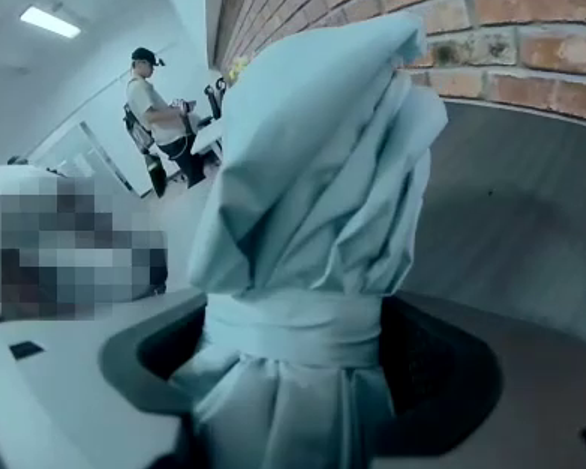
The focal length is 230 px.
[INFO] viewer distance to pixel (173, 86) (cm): 295
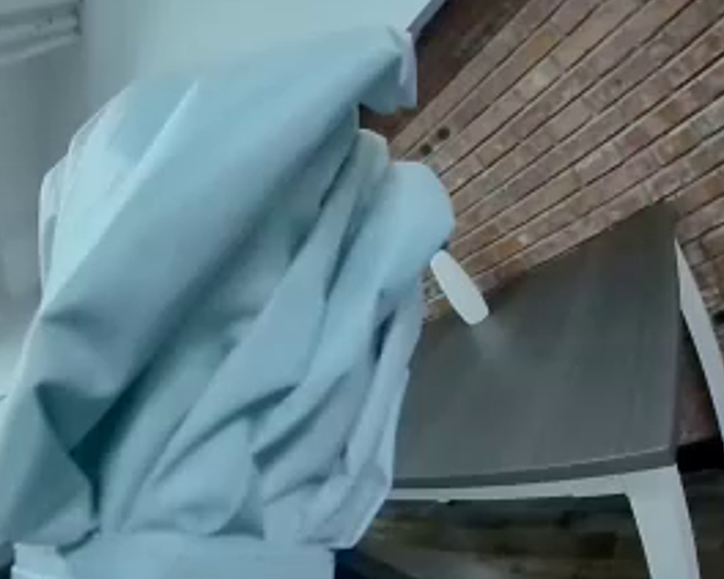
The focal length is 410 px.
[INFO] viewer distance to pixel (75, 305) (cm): 6
